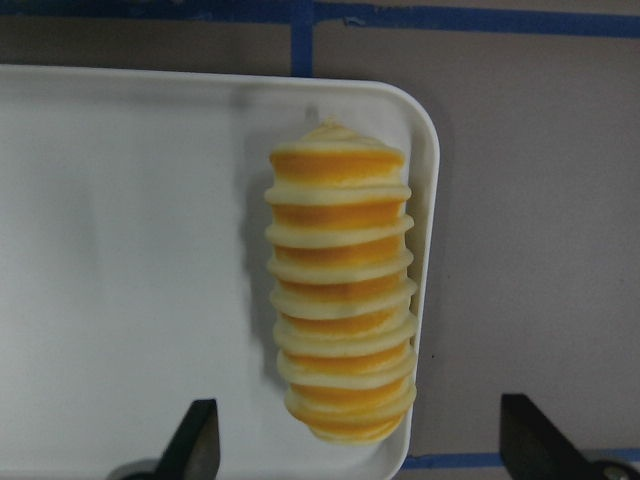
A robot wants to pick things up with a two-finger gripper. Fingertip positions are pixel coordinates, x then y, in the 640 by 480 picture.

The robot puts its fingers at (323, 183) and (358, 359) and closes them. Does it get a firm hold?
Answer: No

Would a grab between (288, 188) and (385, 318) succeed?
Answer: No

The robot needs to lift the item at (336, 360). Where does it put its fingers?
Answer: [[247, 280], [435, 270]]

